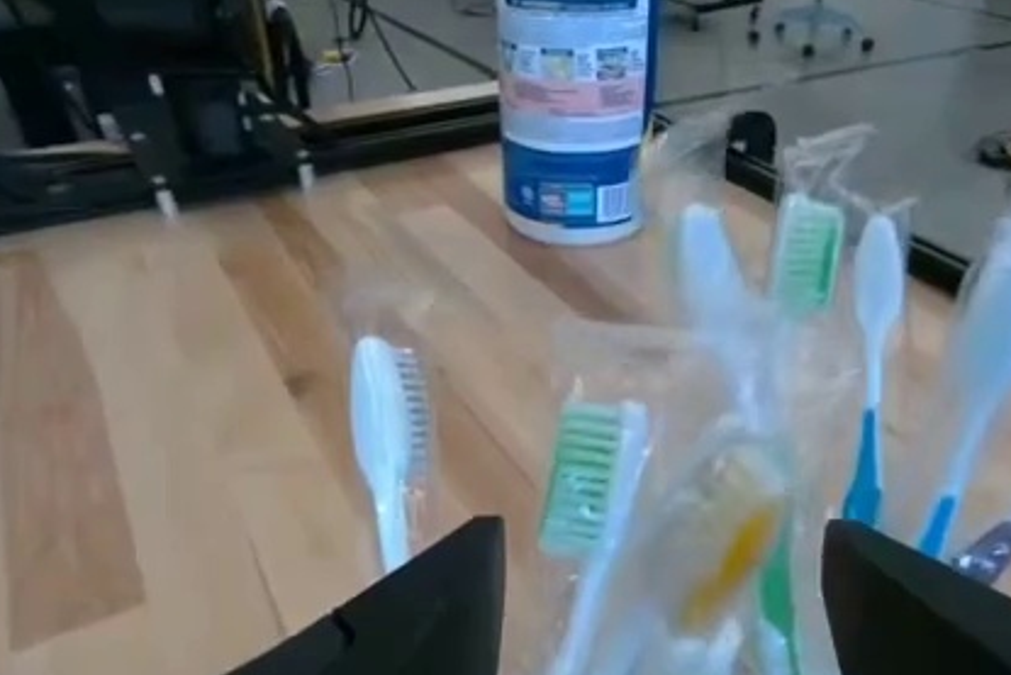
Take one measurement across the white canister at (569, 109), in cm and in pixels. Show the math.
True span ~ 9.7 cm
Endpoints: (503, 109), (649, 109)
Span in pixels = 649 - 503 = 146 px
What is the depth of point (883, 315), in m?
0.217
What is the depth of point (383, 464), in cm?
17.1
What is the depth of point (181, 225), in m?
0.583
